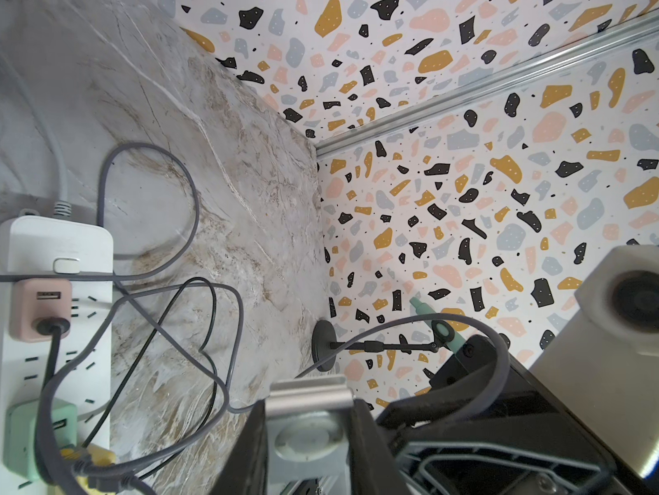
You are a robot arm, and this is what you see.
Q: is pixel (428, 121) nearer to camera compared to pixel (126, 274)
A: no
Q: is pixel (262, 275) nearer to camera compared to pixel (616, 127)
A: yes
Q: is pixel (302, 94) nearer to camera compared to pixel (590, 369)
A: no
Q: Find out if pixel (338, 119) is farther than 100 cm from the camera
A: no
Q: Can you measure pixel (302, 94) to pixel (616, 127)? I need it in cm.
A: The segment joining pixel (302, 94) and pixel (616, 127) has a length of 65.0 cm.
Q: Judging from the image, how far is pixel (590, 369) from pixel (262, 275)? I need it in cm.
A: Measured in 3D, the distance from pixel (590, 369) to pixel (262, 275) is 45.5 cm.
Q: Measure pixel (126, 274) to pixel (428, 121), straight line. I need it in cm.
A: The distance separating pixel (126, 274) and pixel (428, 121) is roughly 74.4 cm.
